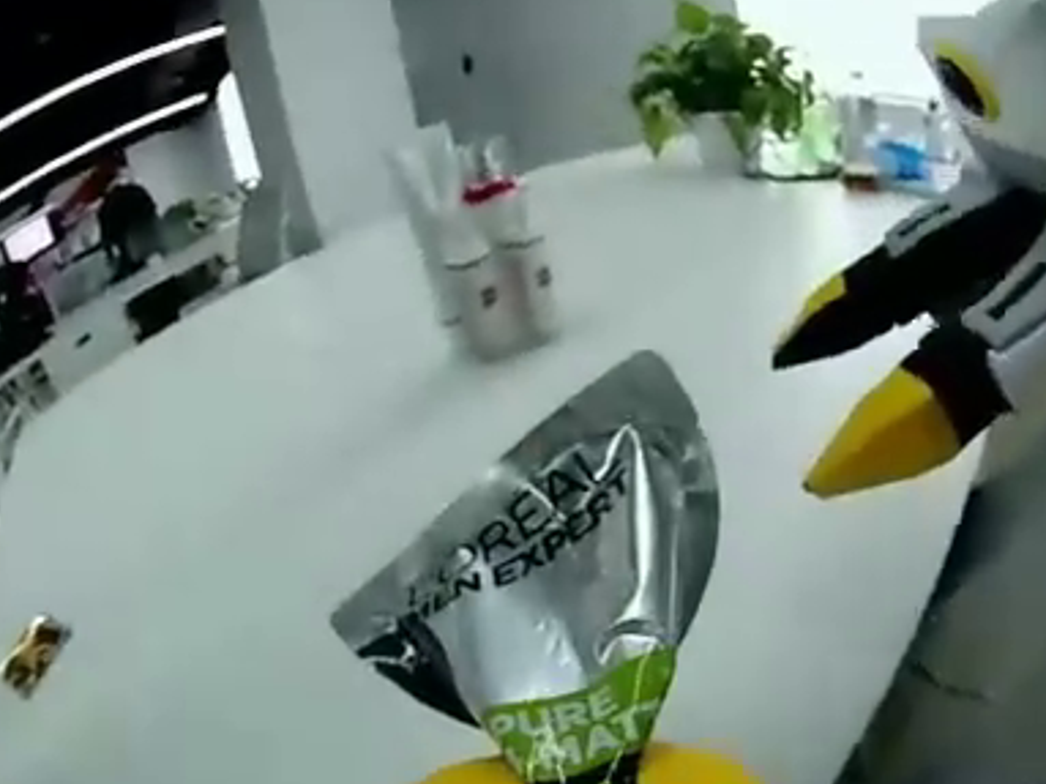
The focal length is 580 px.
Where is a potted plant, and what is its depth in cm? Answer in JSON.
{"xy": [716, 83], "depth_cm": 91.2}
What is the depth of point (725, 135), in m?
0.96
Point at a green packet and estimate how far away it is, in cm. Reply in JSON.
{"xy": [533, 616], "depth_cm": 9.7}
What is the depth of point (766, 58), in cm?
87.9
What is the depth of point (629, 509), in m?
0.10
